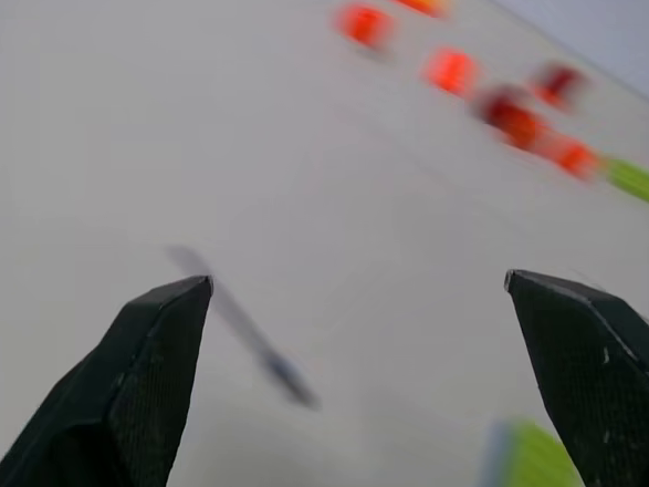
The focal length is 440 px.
- From the camera, how far is pixel <181, 385>? Reply in plain English.
- From the lens, pixel <181, 385> is about 8.2 cm away.
- What's the z-distance of pixel <623, 449> from the camera? Reply in plain English.
- Pixel <623, 449> lies at roughly 6.5 cm from the camera.
- What is the distance between the camera and pixel <587, 431>? Reply in plain English.
- In camera coordinates, pixel <587, 431> has a depth of 7.3 cm.
- What's the range from the camera to pixel <545, 389>? Reply in plain English.
- From the viewpoint of this photo, pixel <545, 389> is 8.7 cm away.
- How much distance separates the camera from pixel <577, 418>? Reply in plain English.
- Measured from the camera, pixel <577, 418> is 7.6 cm away.
- Depth reading at pixel <239, 327>? Reply in plain English.
- The camera is separated from pixel <239, 327> by 20.2 cm.
- Q: distance between pixel <136, 399> and pixel <587, 431>? Reply in plain English.
- The actual distance between pixel <136, 399> and pixel <587, 431> is close to 7.3 cm.
- depth of pixel <136, 399>
Reply in plain English.
- Pixel <136, 399> appears at a camera distance of 6.3 cm.
